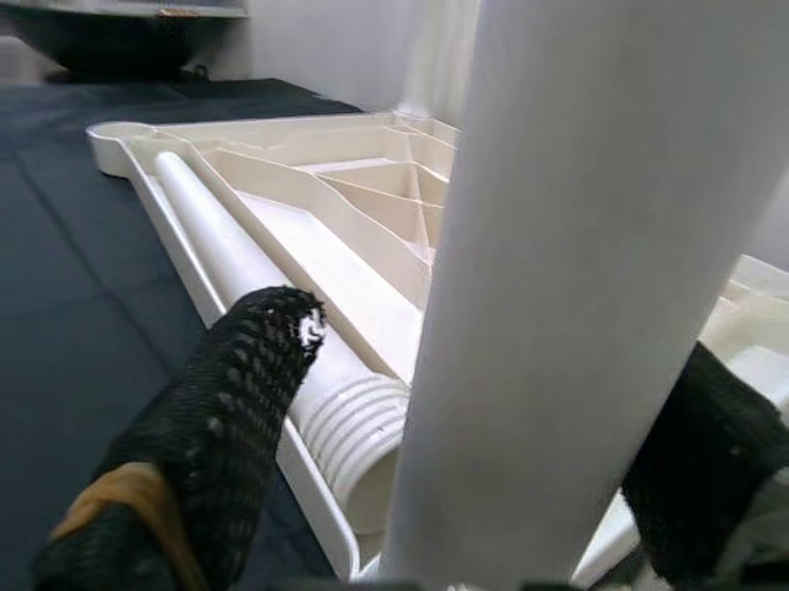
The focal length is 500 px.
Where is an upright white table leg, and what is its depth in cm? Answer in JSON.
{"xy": [580, 245], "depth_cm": 5.5}
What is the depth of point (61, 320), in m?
0.257
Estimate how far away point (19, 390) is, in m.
0.215
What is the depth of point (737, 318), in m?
0.320
